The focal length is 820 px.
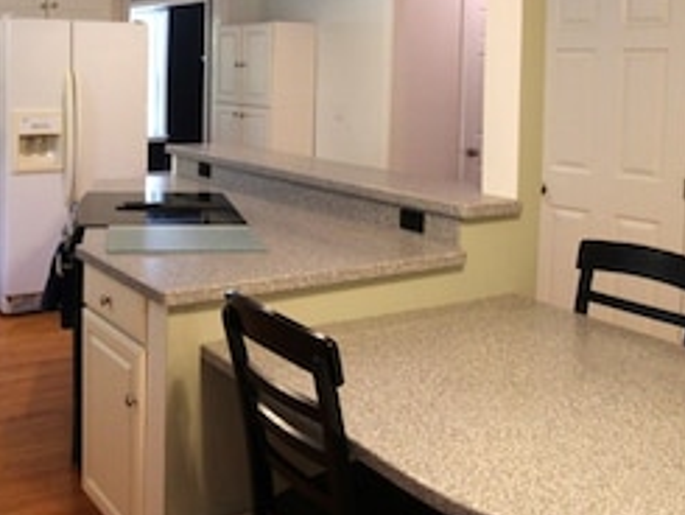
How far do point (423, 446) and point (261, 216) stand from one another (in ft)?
4.94

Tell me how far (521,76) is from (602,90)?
125 centimetres

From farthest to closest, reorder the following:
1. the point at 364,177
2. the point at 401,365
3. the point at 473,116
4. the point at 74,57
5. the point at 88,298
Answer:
the point at 473,116, the point at 74,57, the point at 364,177, the point at 88,298, the point at 401,365

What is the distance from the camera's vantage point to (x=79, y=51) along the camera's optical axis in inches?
172

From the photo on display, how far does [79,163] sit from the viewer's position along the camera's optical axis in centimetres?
451

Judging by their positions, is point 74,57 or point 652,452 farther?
point 74,57

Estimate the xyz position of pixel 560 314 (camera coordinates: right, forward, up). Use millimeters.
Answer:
(586, 2499, -141)

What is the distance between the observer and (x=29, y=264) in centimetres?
448

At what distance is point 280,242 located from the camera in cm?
255

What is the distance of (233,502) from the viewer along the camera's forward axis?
2.30 meters

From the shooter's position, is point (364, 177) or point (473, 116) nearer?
point (364, 177)

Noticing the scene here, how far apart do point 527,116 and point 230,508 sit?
59.6 inches

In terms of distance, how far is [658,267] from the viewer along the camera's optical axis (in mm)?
2347

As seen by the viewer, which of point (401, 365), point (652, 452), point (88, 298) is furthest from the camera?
point (88, 298)

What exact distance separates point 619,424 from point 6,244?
3.60 m

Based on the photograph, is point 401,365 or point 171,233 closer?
point 401,365

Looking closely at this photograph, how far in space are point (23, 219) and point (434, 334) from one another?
2.98m

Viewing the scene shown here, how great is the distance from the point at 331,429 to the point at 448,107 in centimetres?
424

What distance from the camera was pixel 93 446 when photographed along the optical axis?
2522 mm

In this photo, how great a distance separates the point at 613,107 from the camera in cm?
380

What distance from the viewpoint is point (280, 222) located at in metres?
2.86

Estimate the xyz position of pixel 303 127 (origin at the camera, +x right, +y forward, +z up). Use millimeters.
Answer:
(-292, 5638, 910)

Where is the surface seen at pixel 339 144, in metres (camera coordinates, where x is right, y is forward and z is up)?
(-0.04, 5.54, 0.78)
